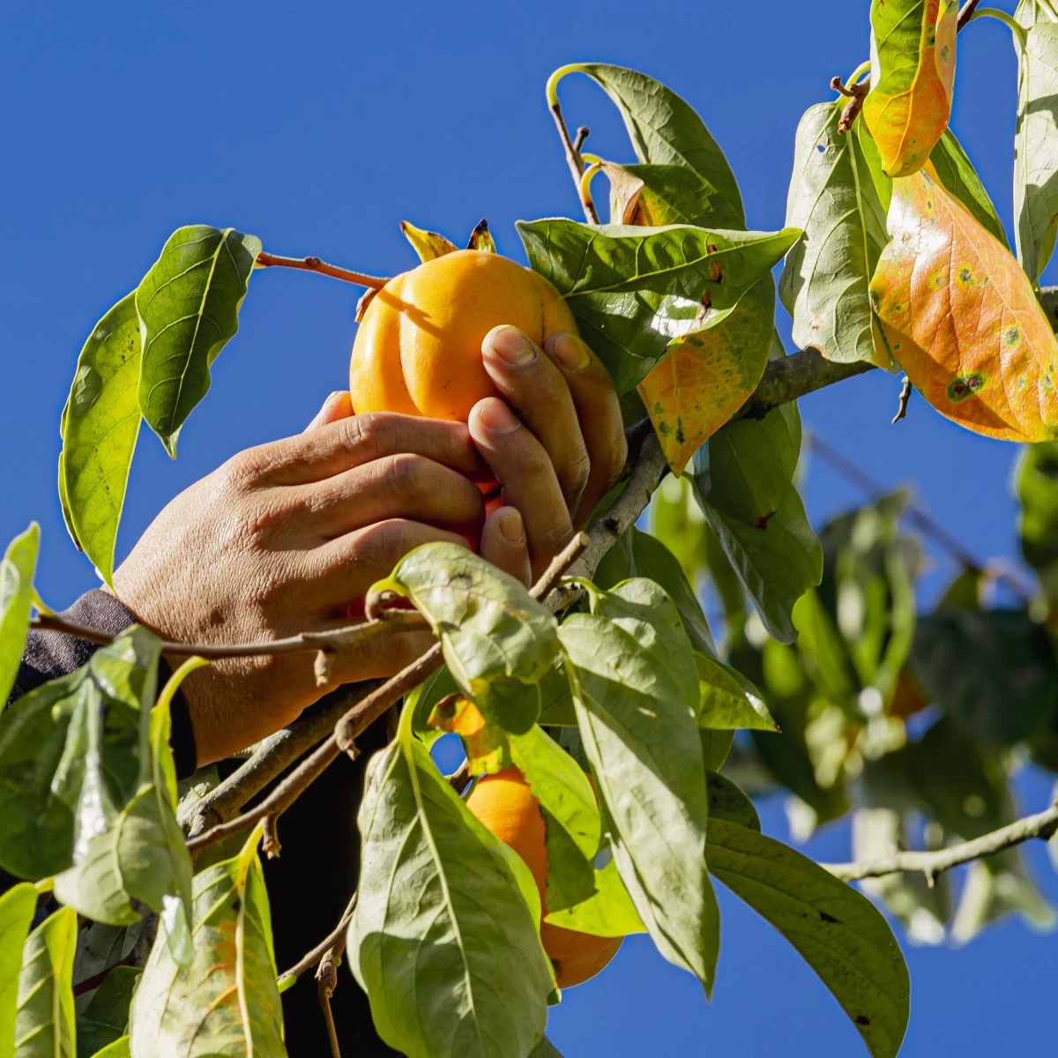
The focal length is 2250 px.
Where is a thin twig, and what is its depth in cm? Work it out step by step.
Pixel: (361, 724)
Opposite edges: (190, 851), (584, 540)
Apparent size = √((584 − 190)² + (851 − 540)²) = 502 px
True size ≈ 14.2 cm
Distance from the camera = focal length × true size ÷ apparent size = 2250 × 14.2 ÷ 502 = 63.6 cm
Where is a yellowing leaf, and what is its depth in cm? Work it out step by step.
Pixel: (709, 375)
Opposite edges: (662, 450), (772, 281)
Apparent size = √((772 − 662)² + (450 − 281)²) = 202 px
True size ≈ 6.9 cm
Distance from the camera = focal length × true size ÷ apparent size = 2250 × 6.9 ÷ 202 = 76.9 cm
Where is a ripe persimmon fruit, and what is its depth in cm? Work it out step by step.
Pixel: (446, 332)
Opposite edges: (349, 391), (540, 275)
Apparent size = √((540 − 349)² + (391 − 275)²) = 223 px
True size ≈ 7.6 cm
Distance from the camera = focal length × true size ÷ apparent size = 2250 × 7.6 ÷ 223 = 76.7 cm
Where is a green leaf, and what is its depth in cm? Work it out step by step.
Pixel: (647, 761)
Opposite edges: (615, 589), (708, 989)
Apparent size = √((708 − 615)² + (989 − 589)²) = 411 px
True size ≈ 11.0 cm
Distance from the camera = focal length × true size ÷ apparent size = 2250 × 11.0 ÷ 411 = 60.2 cm
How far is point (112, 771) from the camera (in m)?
0.564
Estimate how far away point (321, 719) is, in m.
0.737
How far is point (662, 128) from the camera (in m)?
0.844
